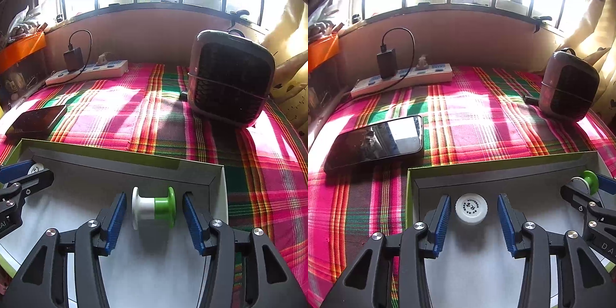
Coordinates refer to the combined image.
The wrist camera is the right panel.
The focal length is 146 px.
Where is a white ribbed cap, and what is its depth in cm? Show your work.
Location: (471, 208)
Opposite edges: (460, 196), (482, 220)
Size in pixels = √((482 - 460)² + (220 - 196)²) = 33 px
Actual size ≈ 2.7 cm
Depth = focal length · actual size / size in pixels = 146 · 2.7 / 33 = 11.9 cm
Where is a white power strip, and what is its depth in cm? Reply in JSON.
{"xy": [420, 79], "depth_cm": 27.2}
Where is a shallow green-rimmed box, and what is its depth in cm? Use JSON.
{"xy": [497, 163], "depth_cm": 13.0}
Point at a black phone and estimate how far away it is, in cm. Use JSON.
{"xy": [376, 142], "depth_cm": 15.7}
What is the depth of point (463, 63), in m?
0.403
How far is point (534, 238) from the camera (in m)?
0.066
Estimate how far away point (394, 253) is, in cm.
6.3
